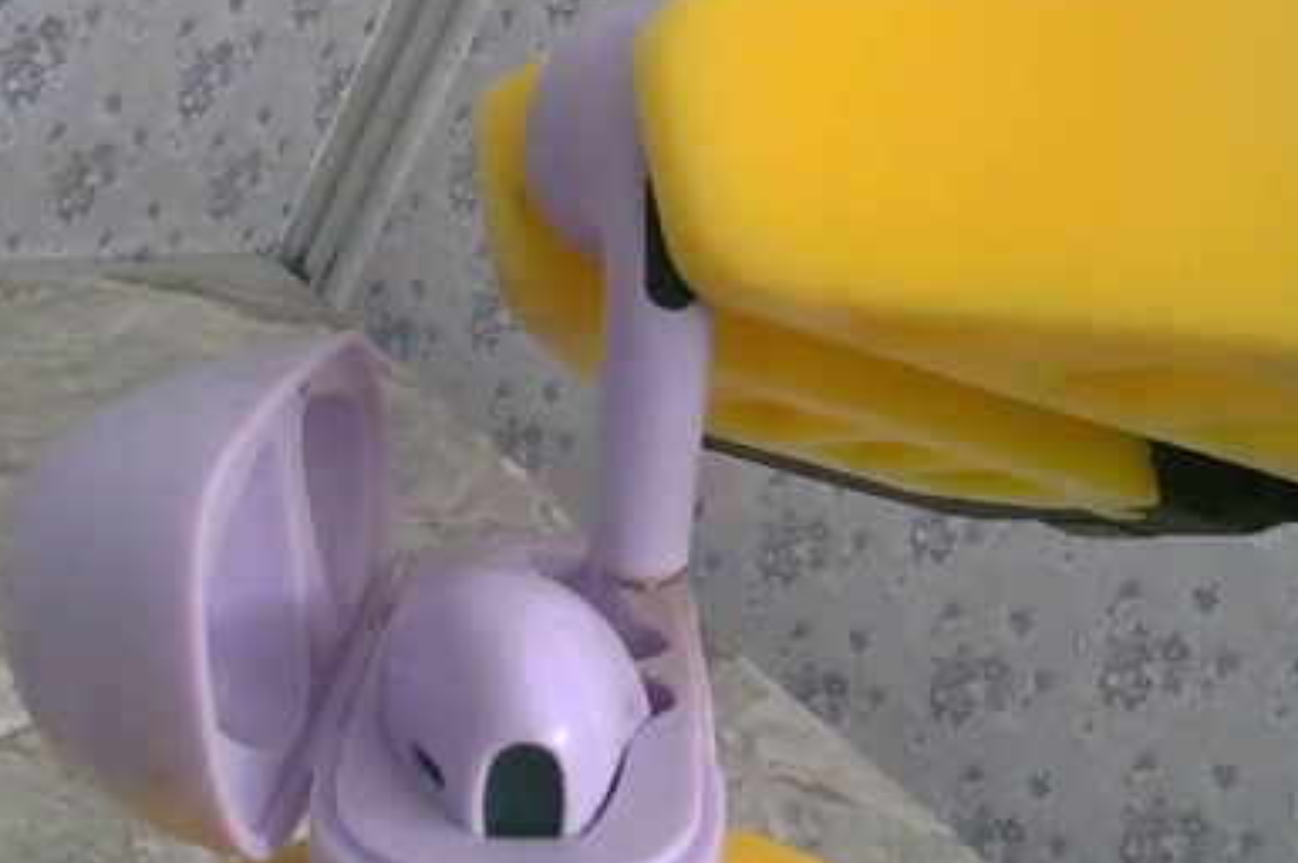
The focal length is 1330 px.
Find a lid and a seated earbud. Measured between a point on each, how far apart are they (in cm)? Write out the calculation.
Lid: pixel (197, 541), depth ≈ 5.9 cm
Seated earbud: pixel (514, 692), depth ≈ 6.0 cm
Gap across the image ≈ 1.6 cm
Depth gap = 6.0 - 5.9 = 0.1 cm
Straight-line distance = √(gap across the image² + depth gap²) = √(1.6² + 0.1²) = 1.6 cm
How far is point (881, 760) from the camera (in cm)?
72.7
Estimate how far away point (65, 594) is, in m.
0.061
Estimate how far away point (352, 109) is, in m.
0.834
